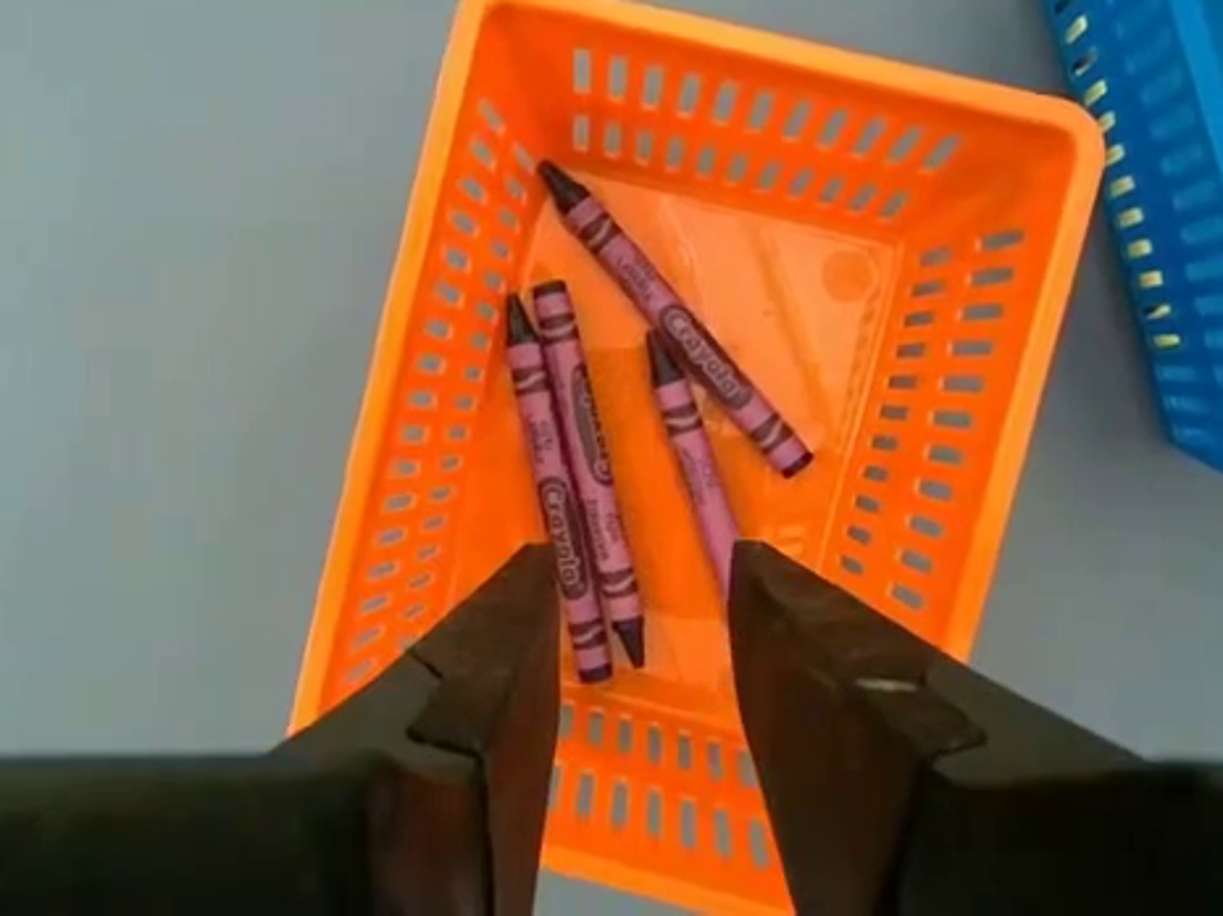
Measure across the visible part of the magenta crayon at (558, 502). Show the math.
True size ≈ 9.2 cm
Edge pixels: (512, 296), (599, 681)
Apparent size = √((599 − 512)² + (681 − 296)²) = 395 px
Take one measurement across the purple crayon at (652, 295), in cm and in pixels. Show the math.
True size ≈ 9.1 cm
Edge pixels: (539, 162), (800, 469)
Apparent size = √((800 − 539)² + (469 − 162)²) = 403 px
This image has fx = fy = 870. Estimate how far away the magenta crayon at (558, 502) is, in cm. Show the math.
Distance = focal length × true size ÷ apparent size = 870 × 9.2 ÷ 395 = 20.3 cm
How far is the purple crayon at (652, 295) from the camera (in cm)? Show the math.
Distance = focal length × true size ÷ apparent size = 870 × 9.1 ÷ 403 = 19.6 cm
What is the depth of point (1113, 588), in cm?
20.2
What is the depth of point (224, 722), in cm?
21.7
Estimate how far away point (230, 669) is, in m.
0.22
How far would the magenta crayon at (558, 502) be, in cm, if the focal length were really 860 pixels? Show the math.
Distance = focal length × true size ÷ apparent size = 860 × 9.2 ÷ 395 = 20.0 cm
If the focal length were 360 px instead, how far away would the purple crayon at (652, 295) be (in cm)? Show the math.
Distance = focal length × true size ÷ apparent size = 360 × 9.1 ÷ 403 = 8.1 cm
